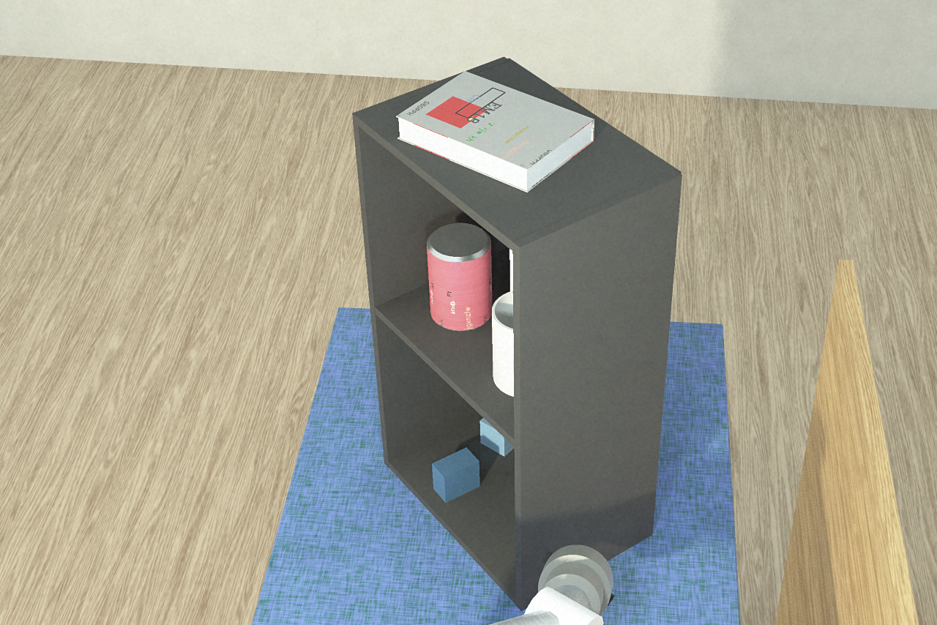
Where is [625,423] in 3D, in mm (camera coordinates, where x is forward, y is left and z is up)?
(1610, -179, -126)

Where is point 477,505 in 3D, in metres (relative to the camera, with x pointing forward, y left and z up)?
(1.809, -0.012, -0.247)

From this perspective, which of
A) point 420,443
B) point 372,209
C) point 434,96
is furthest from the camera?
point 420,443

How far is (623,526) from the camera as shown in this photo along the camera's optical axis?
1.725m

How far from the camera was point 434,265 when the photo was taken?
1.615 m

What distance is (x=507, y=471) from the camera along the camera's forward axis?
185.4 cm

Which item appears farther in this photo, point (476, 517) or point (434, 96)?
point (476, 517)

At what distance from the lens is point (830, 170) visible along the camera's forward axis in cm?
377.1

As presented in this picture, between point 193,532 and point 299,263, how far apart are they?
35.30 inches

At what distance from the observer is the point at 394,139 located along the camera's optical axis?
1502 mm

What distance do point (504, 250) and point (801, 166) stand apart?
2196mm

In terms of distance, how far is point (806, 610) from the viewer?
217.2 cm

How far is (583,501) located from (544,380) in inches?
9.07

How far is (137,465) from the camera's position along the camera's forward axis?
298.3cm

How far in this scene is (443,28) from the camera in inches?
160.74

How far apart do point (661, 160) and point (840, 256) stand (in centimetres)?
214.4

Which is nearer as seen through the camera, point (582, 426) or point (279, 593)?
point (582, 426)
